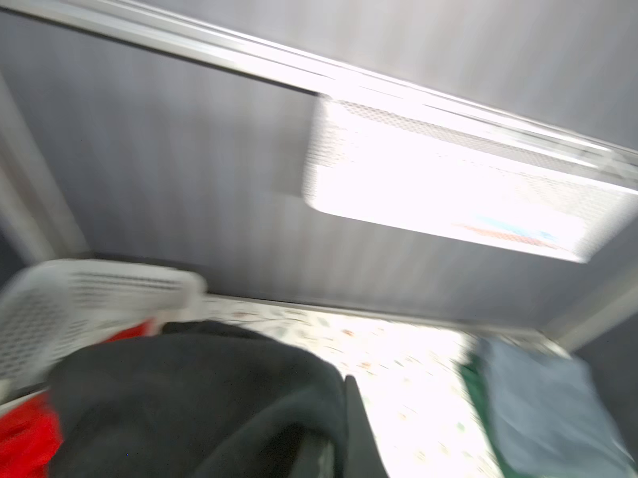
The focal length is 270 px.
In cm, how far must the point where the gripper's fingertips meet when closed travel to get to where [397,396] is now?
52.1

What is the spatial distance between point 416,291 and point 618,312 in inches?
19.70

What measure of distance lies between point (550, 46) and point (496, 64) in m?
0.06

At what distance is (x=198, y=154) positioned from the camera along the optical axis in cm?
41.7

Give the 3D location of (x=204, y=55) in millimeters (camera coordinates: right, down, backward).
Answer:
(-130, -197, -318)

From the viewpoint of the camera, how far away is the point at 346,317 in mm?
629

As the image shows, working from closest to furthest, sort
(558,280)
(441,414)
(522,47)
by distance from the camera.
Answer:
(522,47)
(441,414)
(558,280)

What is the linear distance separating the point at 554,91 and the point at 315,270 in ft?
1.55

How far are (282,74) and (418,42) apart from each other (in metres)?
0.16

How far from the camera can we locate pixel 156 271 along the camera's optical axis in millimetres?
502

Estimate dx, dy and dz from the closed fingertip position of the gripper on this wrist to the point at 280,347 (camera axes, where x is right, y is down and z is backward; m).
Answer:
(-0.020, -0.013, -0.007)

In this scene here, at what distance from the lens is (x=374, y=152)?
0.30 m

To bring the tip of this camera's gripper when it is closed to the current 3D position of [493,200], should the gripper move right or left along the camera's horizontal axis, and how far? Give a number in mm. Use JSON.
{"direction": "right", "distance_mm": 224}

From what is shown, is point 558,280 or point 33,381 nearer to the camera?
point 33,381

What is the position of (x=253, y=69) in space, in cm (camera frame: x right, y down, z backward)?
(-7.6, -18.8, -32.3)

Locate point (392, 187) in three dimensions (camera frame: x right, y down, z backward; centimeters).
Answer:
(9.3, -6.0, -32.8)

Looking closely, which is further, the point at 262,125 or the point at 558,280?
the point at 558,280

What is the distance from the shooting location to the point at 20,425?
34.9cm

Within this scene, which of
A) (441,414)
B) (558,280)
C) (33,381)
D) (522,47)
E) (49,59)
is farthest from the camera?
(558,280)

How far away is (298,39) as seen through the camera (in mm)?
310

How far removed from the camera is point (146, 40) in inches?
12.23

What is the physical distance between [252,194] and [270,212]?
0.140ft

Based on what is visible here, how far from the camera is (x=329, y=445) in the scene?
0.07m

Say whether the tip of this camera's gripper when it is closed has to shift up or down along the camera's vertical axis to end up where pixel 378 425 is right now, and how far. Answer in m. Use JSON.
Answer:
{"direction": "down", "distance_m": 0.270}

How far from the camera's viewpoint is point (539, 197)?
13.00 inches

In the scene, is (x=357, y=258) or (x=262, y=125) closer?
(x=262, y=125)

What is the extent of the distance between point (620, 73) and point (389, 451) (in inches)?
24.38
